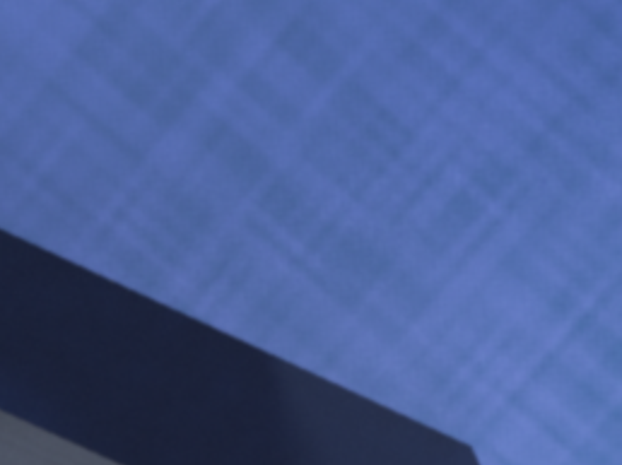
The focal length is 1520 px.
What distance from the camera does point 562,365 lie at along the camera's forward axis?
20.4 cm

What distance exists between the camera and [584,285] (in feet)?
0.67

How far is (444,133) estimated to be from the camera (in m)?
0.20

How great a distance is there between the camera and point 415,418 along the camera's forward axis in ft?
0.67

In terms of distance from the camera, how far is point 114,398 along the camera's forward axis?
0.15 m
